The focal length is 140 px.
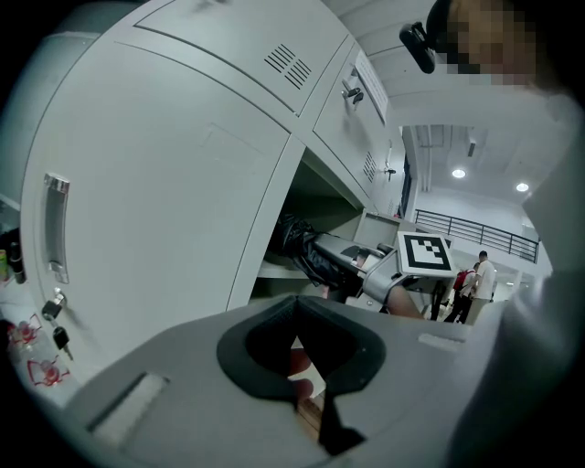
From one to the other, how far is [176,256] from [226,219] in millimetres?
64

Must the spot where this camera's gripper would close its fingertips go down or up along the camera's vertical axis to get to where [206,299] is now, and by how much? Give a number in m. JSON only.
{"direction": "down", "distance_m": 0.028}

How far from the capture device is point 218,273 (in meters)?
0.146

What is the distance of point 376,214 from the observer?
322 millimetres

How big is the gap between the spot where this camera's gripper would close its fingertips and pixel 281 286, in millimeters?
425

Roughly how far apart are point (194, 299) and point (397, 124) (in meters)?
0.824

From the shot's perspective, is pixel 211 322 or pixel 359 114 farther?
pixel 359 114

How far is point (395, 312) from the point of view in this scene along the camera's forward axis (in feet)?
0.378

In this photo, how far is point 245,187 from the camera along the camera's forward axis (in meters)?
0.144

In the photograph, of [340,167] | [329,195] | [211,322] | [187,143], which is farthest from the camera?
[329,195]

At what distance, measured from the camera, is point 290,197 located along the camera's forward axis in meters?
0.621

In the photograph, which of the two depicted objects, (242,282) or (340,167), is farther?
(340,167)

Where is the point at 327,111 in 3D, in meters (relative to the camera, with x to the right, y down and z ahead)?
(0.057, -0.203, 0.185)

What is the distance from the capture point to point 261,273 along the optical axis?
23.1 cm

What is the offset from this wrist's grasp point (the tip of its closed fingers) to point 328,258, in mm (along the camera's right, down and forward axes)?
(41, -16, 82)

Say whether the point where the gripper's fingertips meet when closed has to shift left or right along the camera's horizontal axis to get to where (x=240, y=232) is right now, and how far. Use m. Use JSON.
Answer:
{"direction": "left", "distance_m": 0.069}

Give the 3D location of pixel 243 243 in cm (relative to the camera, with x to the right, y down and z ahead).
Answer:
(-6.0, 1.3, 15.9)

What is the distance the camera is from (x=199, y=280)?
133 millimetres

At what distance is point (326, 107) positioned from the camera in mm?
181

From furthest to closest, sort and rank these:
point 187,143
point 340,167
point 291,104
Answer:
point 340,167, point 291,104, point 187,143

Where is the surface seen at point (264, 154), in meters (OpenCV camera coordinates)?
(-0.034, -0.091, 0.147)

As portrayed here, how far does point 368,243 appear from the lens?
33.1 cm

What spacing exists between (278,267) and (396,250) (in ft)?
0.649

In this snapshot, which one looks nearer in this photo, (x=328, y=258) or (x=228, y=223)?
(x=228, y=223)

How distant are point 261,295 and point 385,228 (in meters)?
0.454

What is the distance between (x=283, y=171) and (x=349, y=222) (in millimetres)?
281

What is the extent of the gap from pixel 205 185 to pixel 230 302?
5.78 inches
